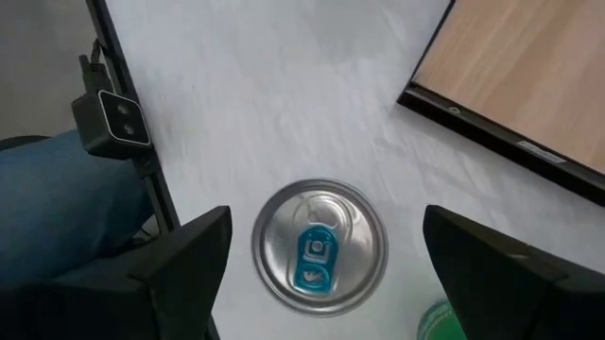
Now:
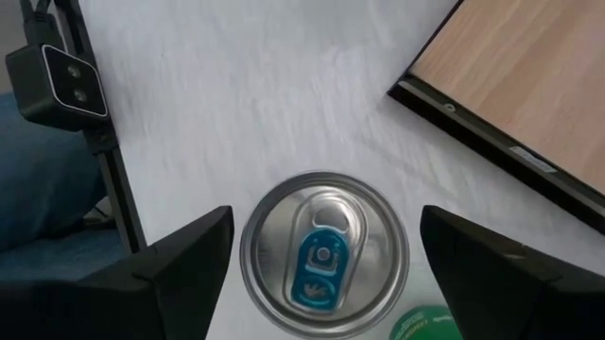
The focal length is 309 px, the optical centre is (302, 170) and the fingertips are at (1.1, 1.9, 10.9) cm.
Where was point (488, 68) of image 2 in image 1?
[487, 71]
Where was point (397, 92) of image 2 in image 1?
[405, 100]
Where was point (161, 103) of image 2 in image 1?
[194, 128]
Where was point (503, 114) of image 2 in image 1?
[506, 113]
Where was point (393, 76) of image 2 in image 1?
[401, 85]
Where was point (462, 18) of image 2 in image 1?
[459, 25]
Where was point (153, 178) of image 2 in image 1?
[192, 195]
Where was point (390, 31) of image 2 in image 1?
[397, 43]
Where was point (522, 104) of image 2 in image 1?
[524, 101]
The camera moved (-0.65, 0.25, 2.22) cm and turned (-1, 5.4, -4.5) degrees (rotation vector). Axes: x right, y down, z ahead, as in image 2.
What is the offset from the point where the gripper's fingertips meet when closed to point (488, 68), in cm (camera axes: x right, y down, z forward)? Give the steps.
Match in image 1: (487, 71)
Lens distortion: small
Corrected for the turn = (487, 71) rotated by (1, -5.4, 4.5) degrees = (457, 83)
Parallax in x = 457 - 488 = -31 px
Pixels from centre = 457 - 302 = 155 px
Depth = (focal length * move right - pixels from centre * move ahead) / parallax = (309 * (-0.65) - 155 * 2.22) / (-31) = (-200.85 - 344.1) / (-31) = -544.95 / (-31) = 17.6 cm
Right of the camera = (x - centre x) * depth / focal length = (488 - 302) * 17.6 / 309 = 10.6 cm
Down from the camera = (y - centre y) * depth / focal length = (68 - 170) * 17.6 / 309 = -5.8 cm
From the fingertips = (right, down, depth) - fingertips = (10.6, -5.8, 17.6) - (1.1, 1.9, 10.9) = (9.5, -7.7, 6.7) cm
Is that point where the fingertips would close? no
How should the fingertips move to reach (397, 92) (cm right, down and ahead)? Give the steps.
Match in image 1: (405, 100)
Lens distortion: small
Corrected for the turn = (405, 100) rotated by (1, -5.4, 4.5) degrees = (379, 103)
Parallax in x = 379 - 397 = -18 px
Pixels from centre = 379 - 302 = 77 px
Depth = (focal length * move right - pixels from centre * move ahead) / parallax = (309 * (-0.65) - 77 * 2.22) / (-18) = (-200.85 - 170.94) / (-18) = -371.79 / (-18) = 20.7 cm
Right of the camera = (x - centre x) * depth / focal length = (397 - 302) * 20.7 / 309 = 6.4 cm
Down from the camera = (y - centre y) * depth / focal length = (92 - 170) * 20.7 / 309 = -5.2 cm
From the fingertips = (right, down, depth) - fingertips = (6.4, -5.2, 20.7) - (1.1, 1.9, 10.9) = (5.3, -7.1, 9.8) cm
Is that point where the fingertips would close? no
